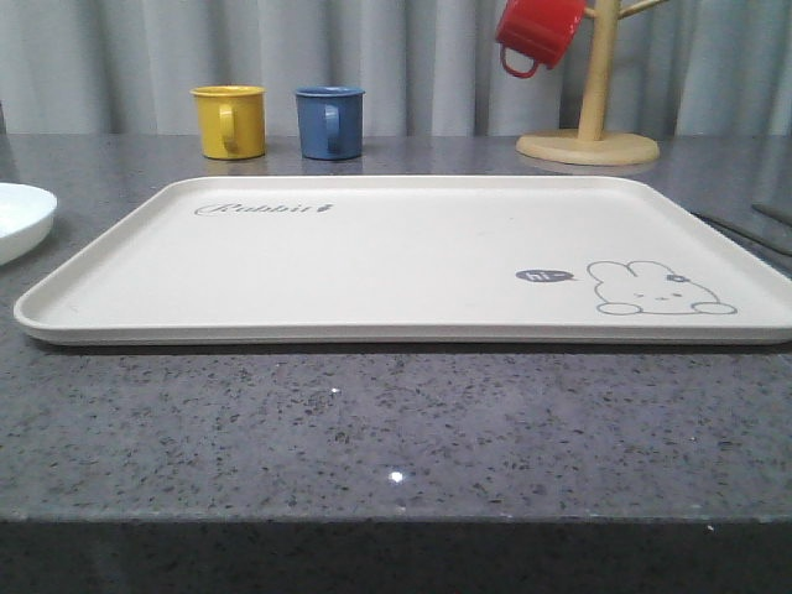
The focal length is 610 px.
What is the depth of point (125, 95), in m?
0.825
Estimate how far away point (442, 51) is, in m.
0.734
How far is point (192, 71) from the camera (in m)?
0.747
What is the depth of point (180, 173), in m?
0.790
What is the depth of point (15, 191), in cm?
45.7
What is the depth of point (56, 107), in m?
0.761
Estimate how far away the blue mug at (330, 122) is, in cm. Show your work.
Real size: about 6.4 cm
Opposite edges: (300, 122), (361, 122)
Apparent size = 361 - 300 = 61 px
Distance = focal length * real size / apparent size = 610 * 6.4 / 61 = 64.0 cm
